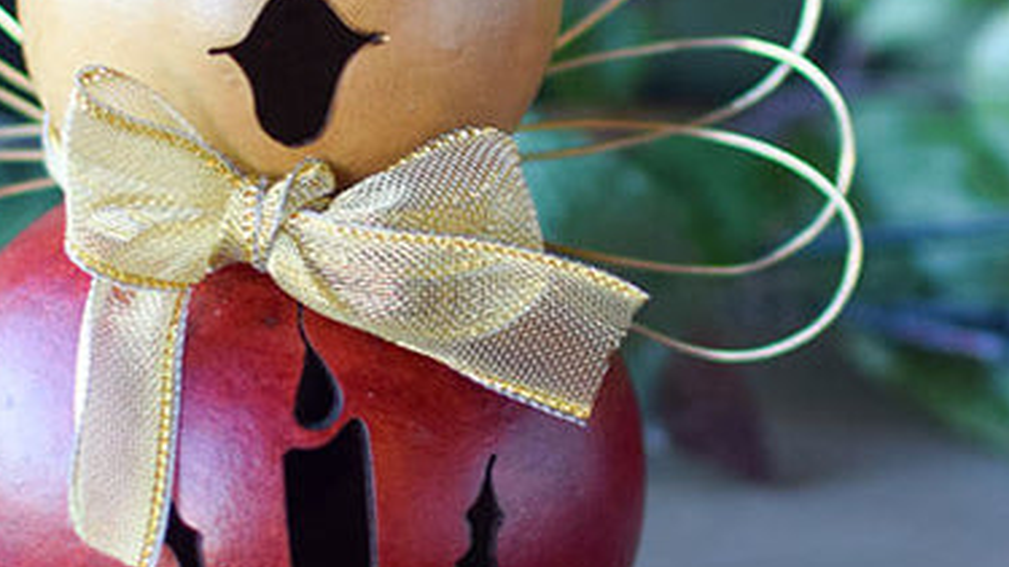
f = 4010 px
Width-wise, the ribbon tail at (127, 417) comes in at 12mm.
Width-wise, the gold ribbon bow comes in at 65mm.
